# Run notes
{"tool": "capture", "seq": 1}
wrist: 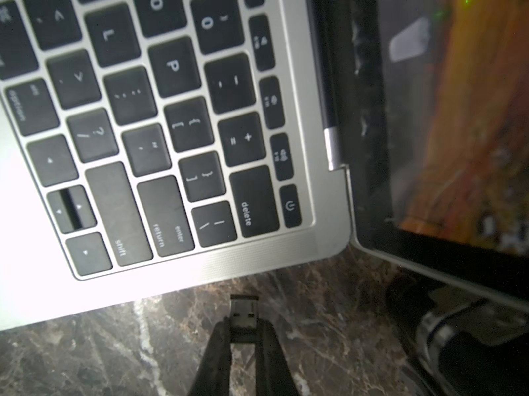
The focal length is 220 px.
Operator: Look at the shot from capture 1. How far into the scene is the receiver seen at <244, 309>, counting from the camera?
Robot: ~10.3 cm
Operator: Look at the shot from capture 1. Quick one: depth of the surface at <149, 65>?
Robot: ~7.7 cm
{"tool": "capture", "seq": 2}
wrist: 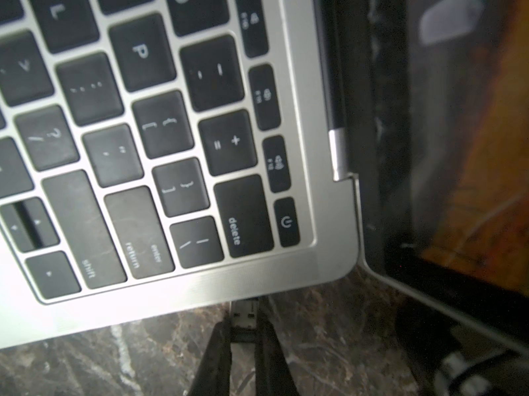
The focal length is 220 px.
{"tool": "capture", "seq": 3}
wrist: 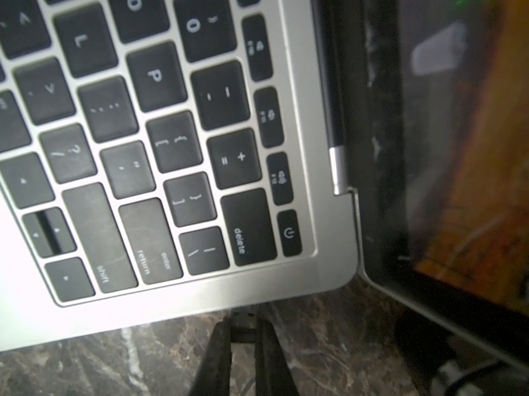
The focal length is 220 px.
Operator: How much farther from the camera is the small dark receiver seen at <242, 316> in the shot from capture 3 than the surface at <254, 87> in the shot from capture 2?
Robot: 3.0 cm
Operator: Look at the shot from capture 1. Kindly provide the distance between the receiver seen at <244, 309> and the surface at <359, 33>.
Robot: ~10.9 cm
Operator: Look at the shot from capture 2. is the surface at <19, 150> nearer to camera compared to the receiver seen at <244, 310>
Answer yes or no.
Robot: yes
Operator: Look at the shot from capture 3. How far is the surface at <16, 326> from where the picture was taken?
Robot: ~8.3 cm
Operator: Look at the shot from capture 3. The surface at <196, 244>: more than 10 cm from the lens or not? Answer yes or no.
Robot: no
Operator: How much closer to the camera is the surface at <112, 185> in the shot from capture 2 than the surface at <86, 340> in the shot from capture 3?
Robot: 2.8 cm
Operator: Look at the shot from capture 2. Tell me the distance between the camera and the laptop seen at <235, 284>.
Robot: ~8.3 cm
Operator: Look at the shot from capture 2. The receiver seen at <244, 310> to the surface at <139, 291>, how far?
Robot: ~4.3 cm
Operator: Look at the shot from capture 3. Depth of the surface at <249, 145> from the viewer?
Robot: ~7.6 cm
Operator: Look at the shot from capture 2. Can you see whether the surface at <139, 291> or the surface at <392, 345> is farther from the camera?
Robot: the surface at <392, 345>
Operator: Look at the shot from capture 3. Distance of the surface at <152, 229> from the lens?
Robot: ~7.8 cm
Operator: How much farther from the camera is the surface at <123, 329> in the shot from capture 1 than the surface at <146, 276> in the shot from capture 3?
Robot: 2.3 cm
